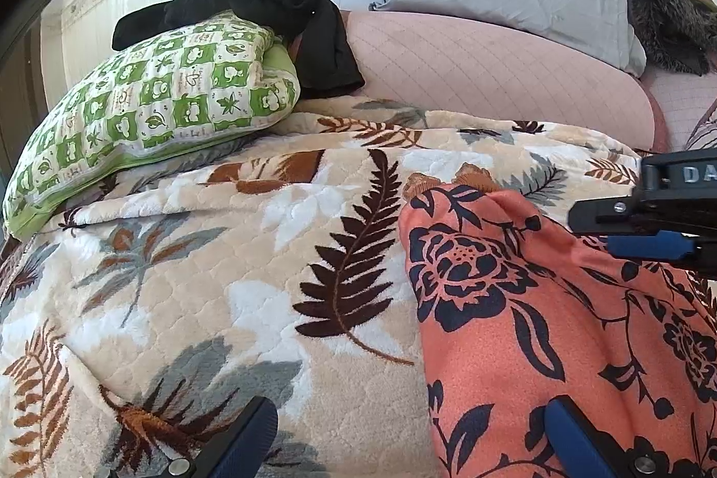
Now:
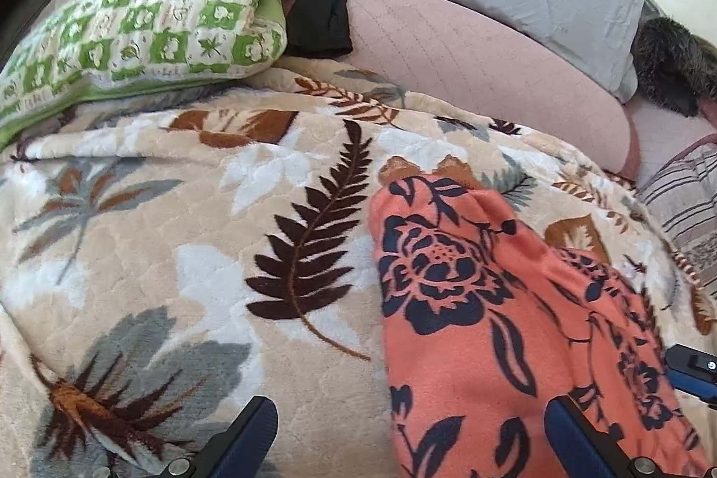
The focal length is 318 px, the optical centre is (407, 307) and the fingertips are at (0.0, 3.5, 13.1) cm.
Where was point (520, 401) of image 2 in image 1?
[548, 386]
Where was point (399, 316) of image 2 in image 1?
[431, 319]
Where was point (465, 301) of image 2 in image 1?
[487, 295]
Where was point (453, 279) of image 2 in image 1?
[474, 276]
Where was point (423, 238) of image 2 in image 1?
[445, 243]
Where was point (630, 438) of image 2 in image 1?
[681, 412]
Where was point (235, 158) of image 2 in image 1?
[272, 200]
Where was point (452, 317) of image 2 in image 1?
[475, 312]
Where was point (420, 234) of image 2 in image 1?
[442, 240]
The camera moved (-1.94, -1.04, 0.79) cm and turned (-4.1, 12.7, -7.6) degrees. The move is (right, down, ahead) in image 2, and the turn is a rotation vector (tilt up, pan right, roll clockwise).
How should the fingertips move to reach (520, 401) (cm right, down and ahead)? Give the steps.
In image 1: (548, 386)
Lens distortion: noticeable, but triangulation still works here
With the camera's turn undone = (548, 386) rotated by (4.1, -12.7, 7.6) degrees = (460, 370)
Disparity in x = 460 - 520 = -60 px
Pixels from centre = 460 - 407 = 53 px
Depth = (focal length × move right - pixels from centre × move ahead) / disparity = (318 × (-1.94) - 53 × 0.79) / (-60) = (-616.92 - 41.87) / (-60) = -658.79 / (-60) = 11.0 cm
Right of the camera ≈ 4.2 cm
Down from the camera ≈ 3.5 cm
From the fingertips = (right, down, depth) - fingertips = (4.2, 3.5, 11.0) - (0.0, 3.5, 13.1) = (4.2, 0.0, -2.1) cm
Between the fingers? maybe
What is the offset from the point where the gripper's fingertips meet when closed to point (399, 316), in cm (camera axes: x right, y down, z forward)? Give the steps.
In image 1: (431, 319)
Lens distortion: small
With the camera's turn undone = (431, 319) rotated by (4.1, -12.7, 7.6) degrees = (360, 295)
Disparity in x = 360 - 399 = -39 px
Pixels from centre = 360 - 407 = -47 px
Depth = (focal length × move right - pixels from centre × move ahead) / disparity = (318 × (-1.94) - (-47) × 0.79) / (-39) = (-616.92 - (-37.13)) / (-39) = -579.79 / (-39) = 14.9 cm
Right of the camera = (x - centre x) × depth / focal length = (399 - 407) × 14.9 / 318 = -0.4 cm
Down from the camera = (y - centre y) × depth / focal length = (316 - 307) × 14.9 / 318 = 0.4 cm
From the fingertips = (right, down, depth) - fingertips = (-0.4, 0.4, 14.9) - (0.0, 3.5, 13.1) = (-0.4, -3.1, 1.8) cm
Between the fingers? no
